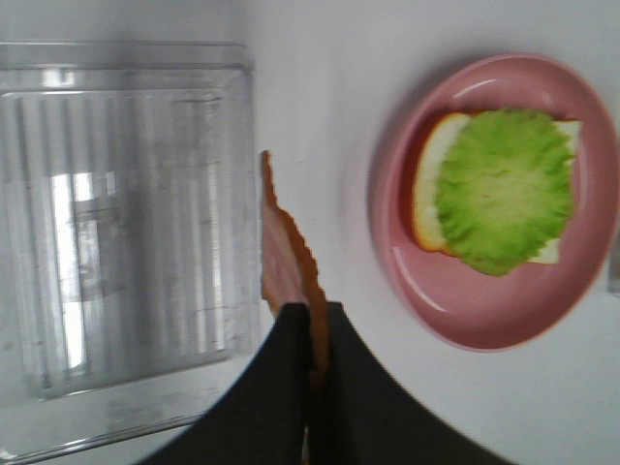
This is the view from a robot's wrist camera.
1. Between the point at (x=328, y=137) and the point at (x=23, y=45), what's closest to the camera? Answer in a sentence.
Comparing the point at (x=328, y=137) with the point at (x=23, y=45), the nearer to the camera is the point at (x=23, y=45).
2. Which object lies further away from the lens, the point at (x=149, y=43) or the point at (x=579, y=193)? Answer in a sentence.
Looking at the point at (x=149, y=43) and the point at (x=579, y=193), the one further back is the point at (x=579, y=193).
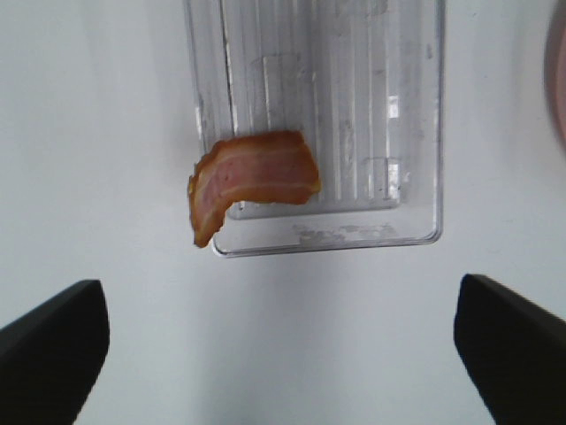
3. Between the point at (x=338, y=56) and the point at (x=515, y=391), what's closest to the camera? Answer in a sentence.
Comparing the point at (x=338, y=56) with the point at (x=515, y=391), the nearer to the camera is the point at (x=515, y=391).
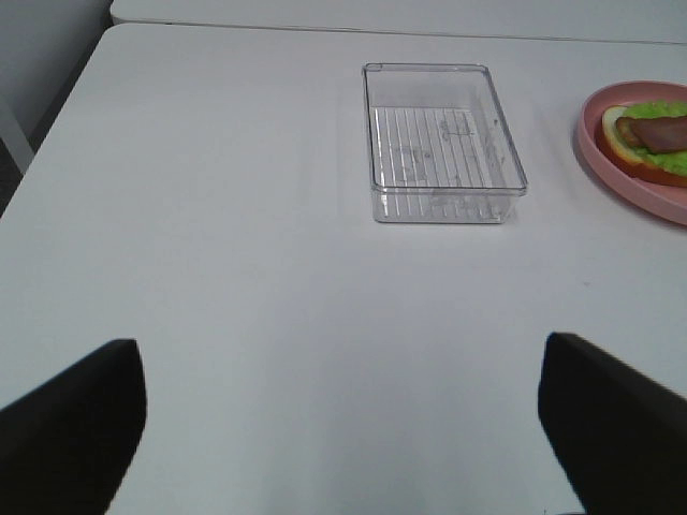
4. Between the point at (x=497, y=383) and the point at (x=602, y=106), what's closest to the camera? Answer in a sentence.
Comparing the point at (x=497, y=383) with the point at (x=602, y=106), the nearer to the camera is the point at (x=497, y=383).
